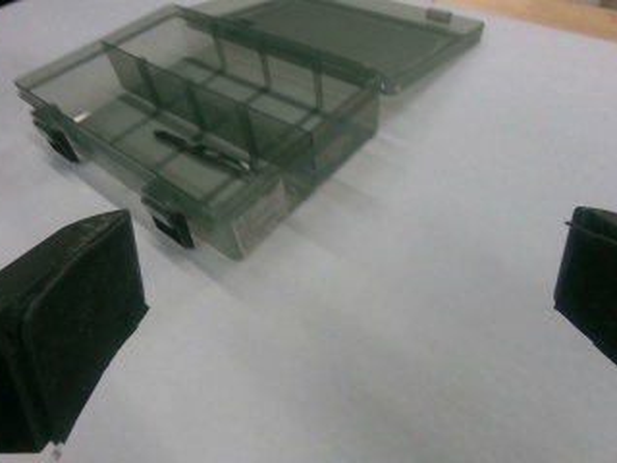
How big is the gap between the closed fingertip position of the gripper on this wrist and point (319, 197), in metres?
0.126

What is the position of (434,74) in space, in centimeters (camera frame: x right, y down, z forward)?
(9.2, -11.5, 30.4)

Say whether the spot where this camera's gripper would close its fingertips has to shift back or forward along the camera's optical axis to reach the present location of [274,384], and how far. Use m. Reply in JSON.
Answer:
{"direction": "forward", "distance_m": 0.058}

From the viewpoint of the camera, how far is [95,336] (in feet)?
0.228

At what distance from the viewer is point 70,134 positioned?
0.827 ft

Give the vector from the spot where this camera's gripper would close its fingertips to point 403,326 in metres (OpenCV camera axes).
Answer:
(0.030, 0.035, 0.067)

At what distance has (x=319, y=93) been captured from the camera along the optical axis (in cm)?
27.9

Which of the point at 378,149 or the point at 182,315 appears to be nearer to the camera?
the point at 182,315

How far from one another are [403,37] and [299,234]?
21.5 centimetres

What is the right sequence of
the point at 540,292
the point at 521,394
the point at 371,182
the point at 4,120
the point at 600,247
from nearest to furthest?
the point at 600,247 → the point at 521,394 → the point at 540,292 → the point at 371,182 → the point at 4,120

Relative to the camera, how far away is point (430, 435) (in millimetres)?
151

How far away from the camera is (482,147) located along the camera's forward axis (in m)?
0.248

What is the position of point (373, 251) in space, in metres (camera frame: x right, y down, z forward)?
(0.032, 0.010, 0.207)

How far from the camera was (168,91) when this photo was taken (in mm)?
278

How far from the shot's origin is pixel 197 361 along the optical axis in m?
0.180

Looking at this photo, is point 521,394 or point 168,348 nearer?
point 521,394

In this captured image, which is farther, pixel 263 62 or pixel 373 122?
pixel 263 62

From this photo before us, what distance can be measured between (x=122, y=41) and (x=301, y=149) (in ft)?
0.633

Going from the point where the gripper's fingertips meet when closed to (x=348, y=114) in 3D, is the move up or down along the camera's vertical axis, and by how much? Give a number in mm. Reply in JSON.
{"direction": "up", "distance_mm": 68}

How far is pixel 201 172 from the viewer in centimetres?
25.7

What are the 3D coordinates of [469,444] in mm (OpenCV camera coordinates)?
(57, 76, 147)

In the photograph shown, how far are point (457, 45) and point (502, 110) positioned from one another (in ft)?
0.246

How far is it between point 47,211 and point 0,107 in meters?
0.152

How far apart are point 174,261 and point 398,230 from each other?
0.116 meters

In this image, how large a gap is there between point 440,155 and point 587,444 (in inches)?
6.28

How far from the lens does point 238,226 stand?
19.2 centimetres

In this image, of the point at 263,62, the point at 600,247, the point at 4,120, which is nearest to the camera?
the point at 600,247
